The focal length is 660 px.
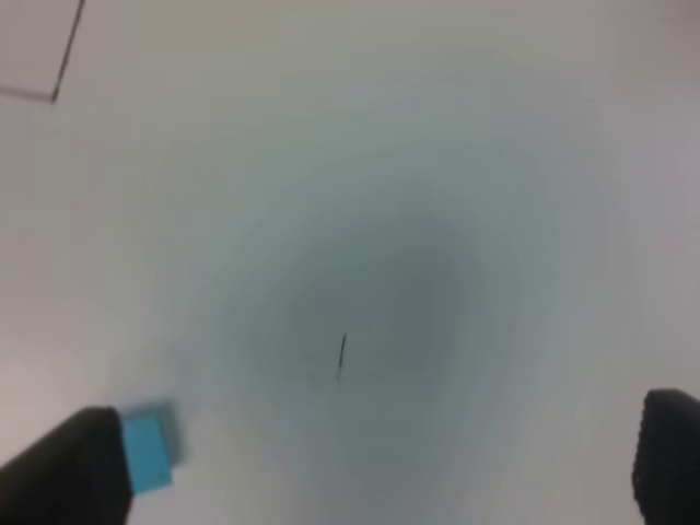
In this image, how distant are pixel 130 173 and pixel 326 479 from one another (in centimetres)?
22.7

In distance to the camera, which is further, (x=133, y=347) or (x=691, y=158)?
(x=691, y=158)

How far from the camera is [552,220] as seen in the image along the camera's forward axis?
482 millimetres

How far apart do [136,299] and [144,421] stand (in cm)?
7.4

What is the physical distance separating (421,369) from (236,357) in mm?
123

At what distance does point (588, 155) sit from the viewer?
19.63 inches

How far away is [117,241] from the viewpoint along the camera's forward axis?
40.6 centimetres

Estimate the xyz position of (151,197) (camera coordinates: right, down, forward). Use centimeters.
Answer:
(-12.3, -4.4, 41.5)

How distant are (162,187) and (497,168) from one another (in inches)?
9.22

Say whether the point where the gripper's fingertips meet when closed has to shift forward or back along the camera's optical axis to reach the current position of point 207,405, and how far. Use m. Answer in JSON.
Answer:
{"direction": "forward", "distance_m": 0.283}

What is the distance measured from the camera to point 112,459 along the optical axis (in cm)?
11.3

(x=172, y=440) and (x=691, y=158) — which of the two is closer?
(x=172, y=440)

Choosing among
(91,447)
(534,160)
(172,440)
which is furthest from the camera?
(534,160)

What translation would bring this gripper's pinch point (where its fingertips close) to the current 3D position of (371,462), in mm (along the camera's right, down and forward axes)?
(10, 94, 302)

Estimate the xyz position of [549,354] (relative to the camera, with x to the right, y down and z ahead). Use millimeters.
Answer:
(141, 62, 464)

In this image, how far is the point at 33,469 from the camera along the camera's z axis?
94 millimetres

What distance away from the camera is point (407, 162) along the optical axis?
46.2 cm

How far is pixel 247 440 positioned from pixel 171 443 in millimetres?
45

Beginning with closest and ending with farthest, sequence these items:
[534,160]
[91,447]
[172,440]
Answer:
1. [91,447]
2. [172,440]
3. [534,160]

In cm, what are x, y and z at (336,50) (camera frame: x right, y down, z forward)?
(-0.8, -15.1, 46.4)

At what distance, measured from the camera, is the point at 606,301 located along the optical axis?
481 mm

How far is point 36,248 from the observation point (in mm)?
394

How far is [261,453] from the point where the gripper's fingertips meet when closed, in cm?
30.4

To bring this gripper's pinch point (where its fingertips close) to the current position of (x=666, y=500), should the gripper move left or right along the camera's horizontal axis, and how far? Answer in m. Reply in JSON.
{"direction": "right", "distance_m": 0.047}

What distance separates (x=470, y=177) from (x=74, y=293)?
274 millimetres

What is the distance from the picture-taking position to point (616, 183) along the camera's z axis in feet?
1.641

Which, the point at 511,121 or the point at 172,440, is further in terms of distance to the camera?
the point at 511,121
